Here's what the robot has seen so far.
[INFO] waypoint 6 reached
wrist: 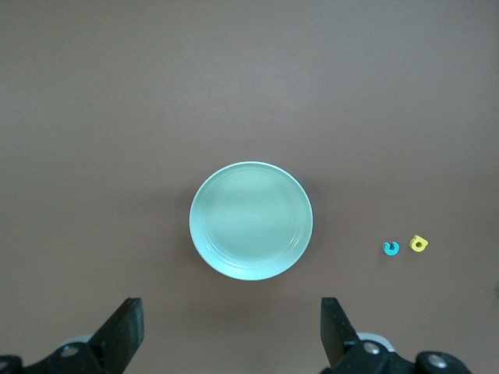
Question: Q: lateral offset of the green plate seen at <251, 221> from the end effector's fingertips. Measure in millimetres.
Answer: 9 millimetres right

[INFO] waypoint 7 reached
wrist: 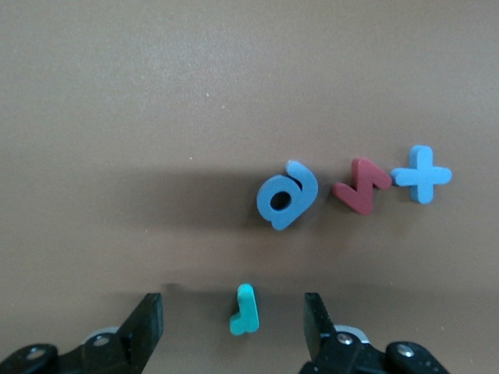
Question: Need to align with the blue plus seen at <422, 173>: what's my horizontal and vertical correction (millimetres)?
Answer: 98 millimetres right; 72 millimetres up

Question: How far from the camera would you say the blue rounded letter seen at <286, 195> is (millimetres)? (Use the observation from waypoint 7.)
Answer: 159 millimetres

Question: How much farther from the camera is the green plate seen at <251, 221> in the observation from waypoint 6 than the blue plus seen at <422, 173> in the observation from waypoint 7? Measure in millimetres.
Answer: 353 millimetres

